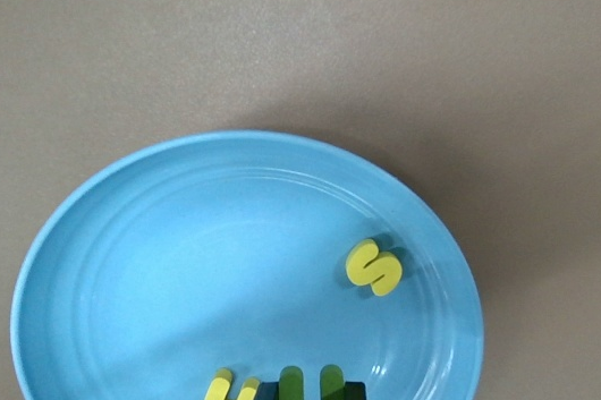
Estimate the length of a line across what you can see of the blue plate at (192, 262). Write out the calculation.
Physical span ≈ 18.4 cm
Opposite edges: (13, 310), (473, 281)
Apparent span = sqrt((473 - 13)^2 + (310 - 281)^2) = 461 px
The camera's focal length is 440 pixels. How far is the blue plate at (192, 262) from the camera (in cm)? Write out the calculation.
Distance from the camera = focal length * physical span / apparent span = 440 * 18.4 / 461 = 17.6 cm
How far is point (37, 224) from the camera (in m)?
0.19
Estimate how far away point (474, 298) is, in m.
0.18
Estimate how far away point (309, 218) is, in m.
0.19
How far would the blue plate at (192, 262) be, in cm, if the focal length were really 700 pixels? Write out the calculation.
Distance from the camera = focal length * physical span / apparent span = 700 * 18.4 / 461 = 27.9 cm
